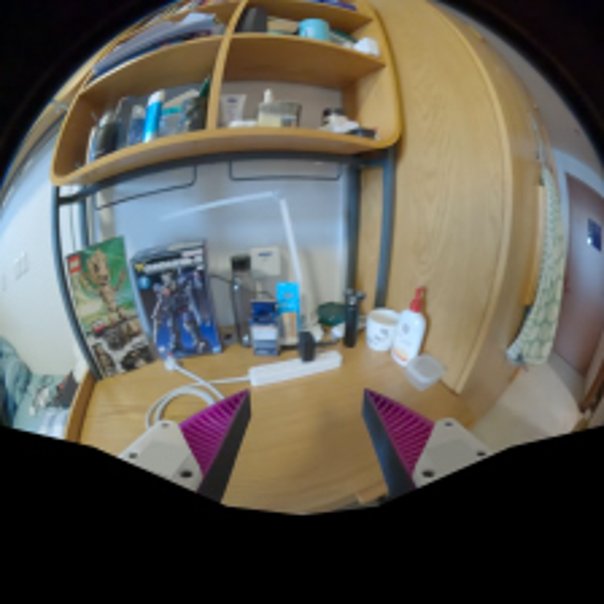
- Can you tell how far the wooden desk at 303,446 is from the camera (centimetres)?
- From the lens, the wooden desk at 303,446 is about 36.8cm away.
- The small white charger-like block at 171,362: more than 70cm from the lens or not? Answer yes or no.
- no
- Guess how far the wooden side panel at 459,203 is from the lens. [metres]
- Looking through the camera, the wooden side panel at 459,203 is about 0.369m away.
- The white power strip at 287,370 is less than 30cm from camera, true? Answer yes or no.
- no
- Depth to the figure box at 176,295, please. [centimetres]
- The camera sees the figure box at 176,295 at a depth of 51.0cm.
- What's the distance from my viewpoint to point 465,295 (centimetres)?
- Measured from the camera, point 465,295 is 40.9cm away.
